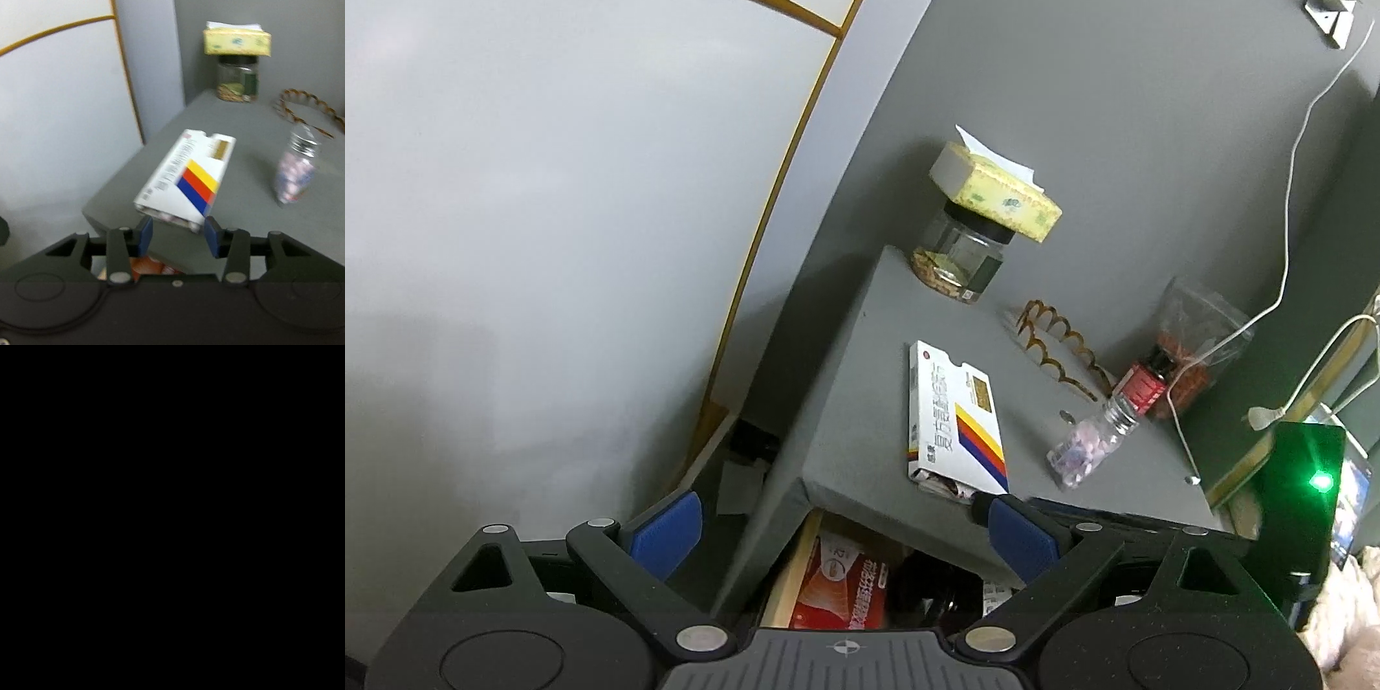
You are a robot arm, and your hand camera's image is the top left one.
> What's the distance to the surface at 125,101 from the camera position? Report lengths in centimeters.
The depth is 39.0cm.
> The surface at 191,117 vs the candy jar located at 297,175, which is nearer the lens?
Should be the candy jar located at 297,175.
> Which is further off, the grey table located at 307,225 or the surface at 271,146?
The surface at 271,146 lies farther out.
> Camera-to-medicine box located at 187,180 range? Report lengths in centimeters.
Around 21.1cm.
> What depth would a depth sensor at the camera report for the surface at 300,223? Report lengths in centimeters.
Roughly 16.4cm from the viewpoint.
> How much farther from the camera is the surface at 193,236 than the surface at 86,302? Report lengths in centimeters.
Around 13.5cm, I think.
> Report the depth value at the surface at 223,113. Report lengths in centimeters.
Looks like 34.5cm.
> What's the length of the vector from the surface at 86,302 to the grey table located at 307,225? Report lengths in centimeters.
Close to 20.0cm.
